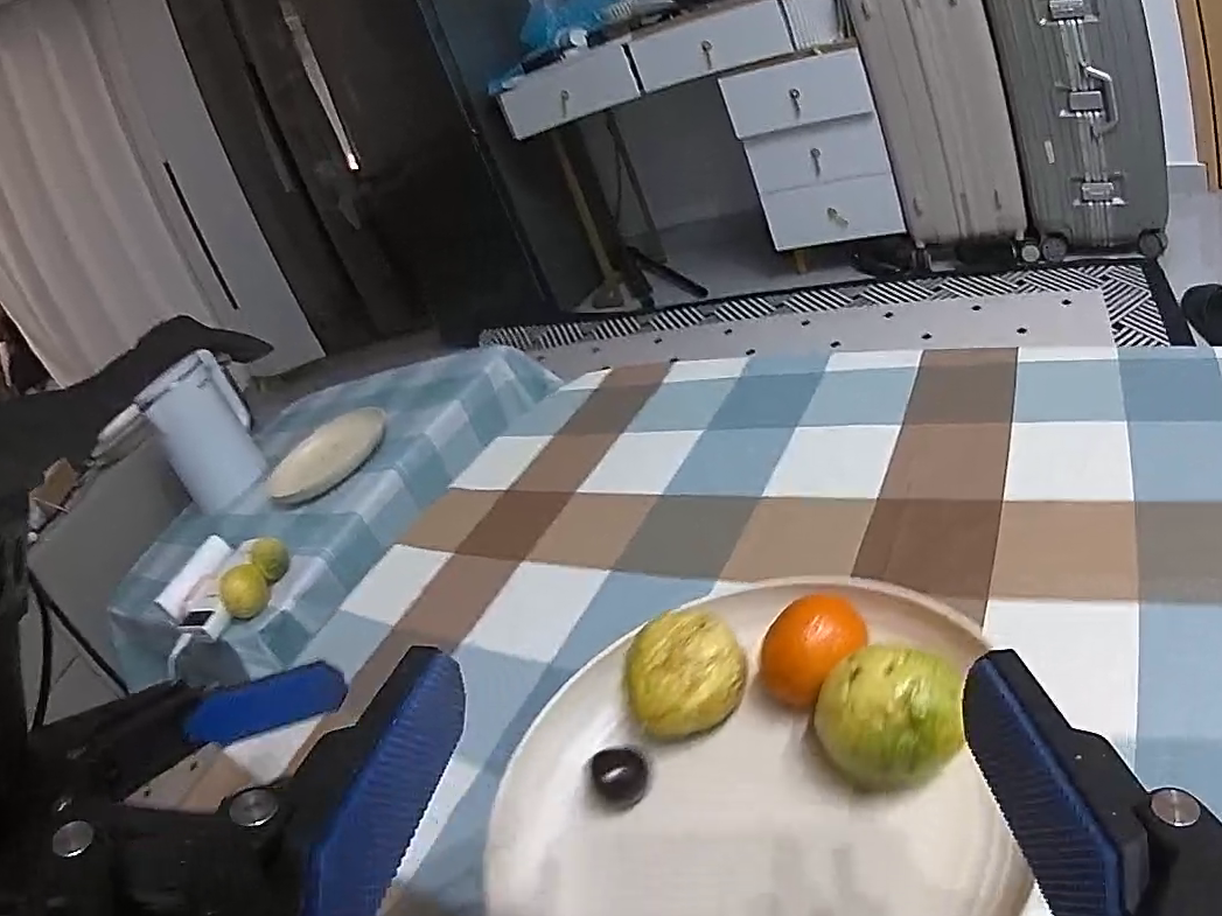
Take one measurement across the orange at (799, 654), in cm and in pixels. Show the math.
True span ≈ 4.3 cm
Opposite edges: (768, 690), (847, 601)
Span in the image = sqrt((847 - 768)^2 + (690 - 601)^2) = 119 px
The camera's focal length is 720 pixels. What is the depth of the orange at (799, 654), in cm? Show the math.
Distance = focal length * true span / span in the image = 720 * 4.3 / 119 = 26.0 cm
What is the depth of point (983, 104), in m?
1.342
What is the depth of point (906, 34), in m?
1.303
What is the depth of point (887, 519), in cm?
34.5
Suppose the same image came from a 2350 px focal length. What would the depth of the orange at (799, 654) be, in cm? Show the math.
Distance = focal length * true span / span in the image = 2350 * 4.3 / 119 = 84.9 cm
